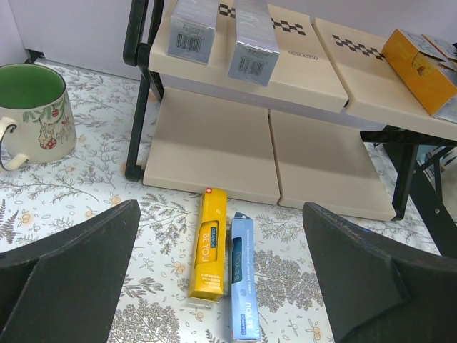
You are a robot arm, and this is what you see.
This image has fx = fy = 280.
(1) Hey, the gripper's getting a bit close to the silver carton at <193, 28> — which way should it scoot sideways to line up?
Solution: Left
(2) As the frame is displayed, does the silver carton at <193, 28> sit down or up from the yellow carton at <207, 276>?
Solution: Up
(3) Determine whether a 0.02 m forward translation of the gripper leaves the fingertips short of the point level with the yellow carton at <207, 276>. (Y/N)
Solution: Y
(4) Which lateral direction should the end effector move to get clear of the yellow carton at <207, 276>?
Solution: Right
